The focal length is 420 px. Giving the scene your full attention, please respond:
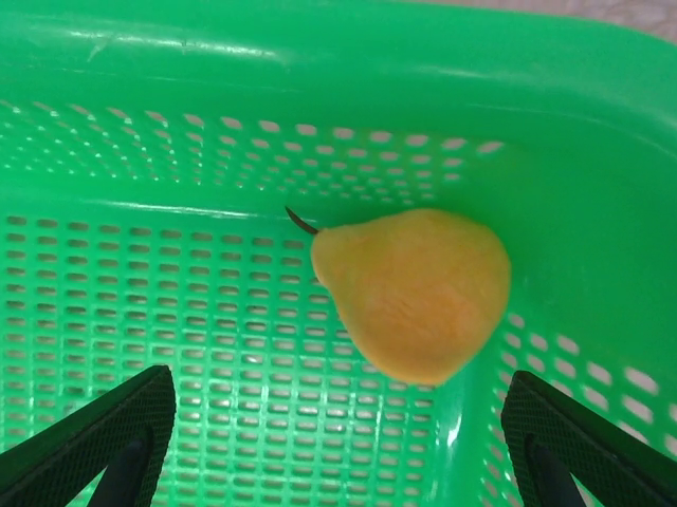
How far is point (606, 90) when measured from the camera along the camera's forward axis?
0.218 ft

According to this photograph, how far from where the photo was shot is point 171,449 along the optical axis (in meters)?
0.172

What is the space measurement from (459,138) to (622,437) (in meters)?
0.059

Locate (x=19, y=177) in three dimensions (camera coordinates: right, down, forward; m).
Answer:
(-0.112, -0.026, 0.146)

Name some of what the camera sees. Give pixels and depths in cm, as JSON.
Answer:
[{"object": "orange-yellow pear", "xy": [418, 297], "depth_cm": 11.2}]

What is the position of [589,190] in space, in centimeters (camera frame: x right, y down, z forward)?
(5.4, -1.3, 8.8)

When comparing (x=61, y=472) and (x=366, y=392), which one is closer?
(x=61, y=472)

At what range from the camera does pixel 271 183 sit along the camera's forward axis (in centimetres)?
13.2

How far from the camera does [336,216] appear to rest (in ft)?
0.502

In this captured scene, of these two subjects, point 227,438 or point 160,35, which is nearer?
point 160,35

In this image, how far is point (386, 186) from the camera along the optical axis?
120 millimetres

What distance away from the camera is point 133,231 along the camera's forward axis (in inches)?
6.27

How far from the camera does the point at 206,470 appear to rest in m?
0.174

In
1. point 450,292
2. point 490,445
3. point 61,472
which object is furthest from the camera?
point 490,445

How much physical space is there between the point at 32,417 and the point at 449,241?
17.9cm

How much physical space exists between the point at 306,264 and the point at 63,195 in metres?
0.095

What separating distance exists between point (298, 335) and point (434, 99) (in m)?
0.117

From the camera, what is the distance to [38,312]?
0.533 ft
